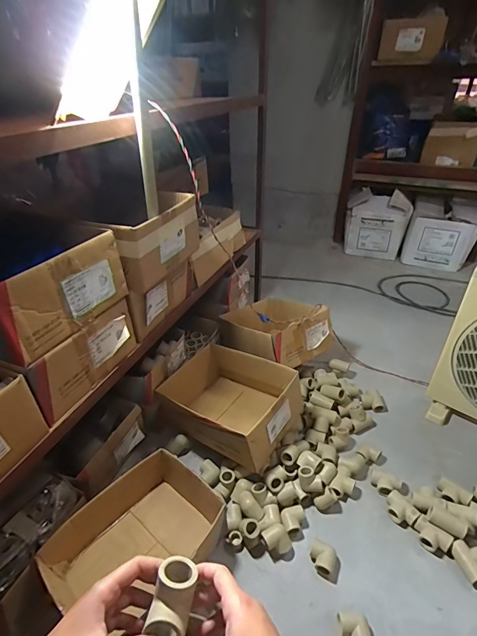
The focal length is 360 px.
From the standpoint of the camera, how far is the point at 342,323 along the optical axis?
1514 millimetres

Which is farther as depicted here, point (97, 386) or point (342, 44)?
point (342, 44)

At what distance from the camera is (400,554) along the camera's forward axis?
27.80 inches

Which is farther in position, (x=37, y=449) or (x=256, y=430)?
(x=256, y=430)

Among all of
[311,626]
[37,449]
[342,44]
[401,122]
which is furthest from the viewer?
[401,122]

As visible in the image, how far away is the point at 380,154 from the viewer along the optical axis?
163.2 centimetres

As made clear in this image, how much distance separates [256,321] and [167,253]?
2.103 ft

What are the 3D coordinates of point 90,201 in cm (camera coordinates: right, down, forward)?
(-41.6, -32.8, 101.0)

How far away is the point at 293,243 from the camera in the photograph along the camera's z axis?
2061mm

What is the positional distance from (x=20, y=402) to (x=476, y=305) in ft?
2.96

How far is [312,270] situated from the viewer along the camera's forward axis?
173.1cm

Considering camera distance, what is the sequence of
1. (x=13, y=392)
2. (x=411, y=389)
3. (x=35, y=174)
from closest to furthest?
(x=13, y=392), (x=35, y=174), (x=411, y=389)

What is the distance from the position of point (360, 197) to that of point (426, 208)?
0.975 feet

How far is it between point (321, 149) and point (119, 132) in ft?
4.74

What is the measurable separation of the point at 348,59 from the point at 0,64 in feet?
4.20

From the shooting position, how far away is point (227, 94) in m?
1.53

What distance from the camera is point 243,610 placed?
0.934ft

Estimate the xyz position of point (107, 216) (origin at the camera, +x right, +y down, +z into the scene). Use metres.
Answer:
(-0.406, -0.315, 1.112)

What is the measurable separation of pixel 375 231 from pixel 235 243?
928mm

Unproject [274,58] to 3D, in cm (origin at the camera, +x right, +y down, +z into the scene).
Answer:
(15.0, -109.6, 151.3)

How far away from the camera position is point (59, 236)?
1.10 meters

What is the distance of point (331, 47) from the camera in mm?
1437

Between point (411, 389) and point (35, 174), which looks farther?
point (411, 389)
